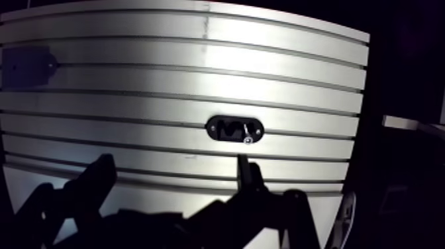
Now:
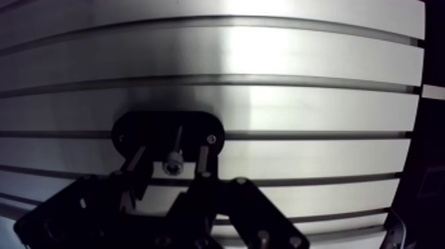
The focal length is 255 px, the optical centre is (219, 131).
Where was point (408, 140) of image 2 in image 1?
[352, 141]
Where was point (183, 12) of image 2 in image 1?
[251, 69]
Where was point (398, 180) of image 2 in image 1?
[348, 164]
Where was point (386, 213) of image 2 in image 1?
[342, 184]
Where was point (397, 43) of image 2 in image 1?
[348, 91]
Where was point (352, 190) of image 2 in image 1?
[322, 166]
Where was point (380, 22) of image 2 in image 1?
[340, 81]
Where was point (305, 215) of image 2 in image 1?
[297, 178]
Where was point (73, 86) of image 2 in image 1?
[182, 96]
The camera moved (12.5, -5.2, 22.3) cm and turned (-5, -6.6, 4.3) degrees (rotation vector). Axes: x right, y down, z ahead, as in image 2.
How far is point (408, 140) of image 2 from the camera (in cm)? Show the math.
Same point in image 1: (352, 141)
Lens distortion: too large to triangulate
Depth by eye ≈ 22.3 cm
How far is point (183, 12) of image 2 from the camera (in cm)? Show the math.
Same point in image 1: (251, 69)
Lens distortion: too large to triangulate
Depth by eye ≈ 19.1 cm
